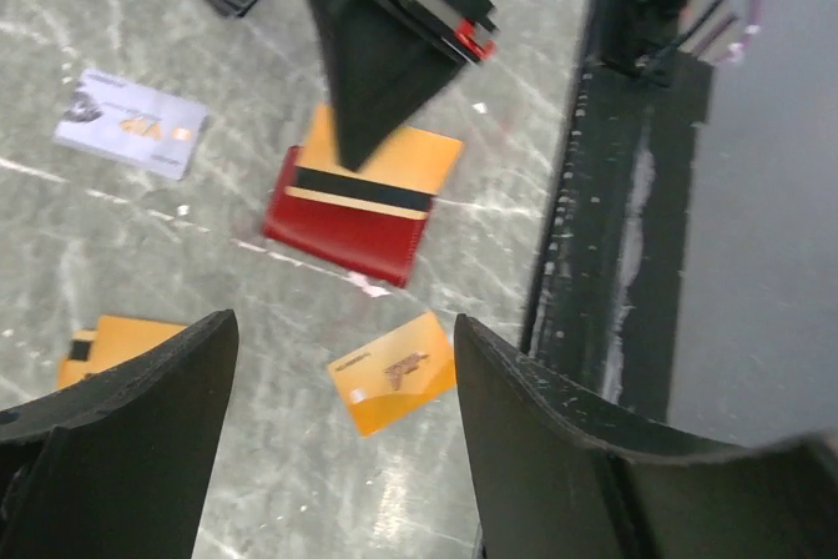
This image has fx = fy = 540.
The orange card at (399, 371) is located 23.0 centimetres from the end effector's fingertips.
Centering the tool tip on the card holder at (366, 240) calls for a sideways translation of 0.4 centimetres to the right.
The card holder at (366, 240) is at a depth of 36.9 centimetres.
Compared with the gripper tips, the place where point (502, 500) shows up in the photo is lower.
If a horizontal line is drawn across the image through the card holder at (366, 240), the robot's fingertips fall below it.
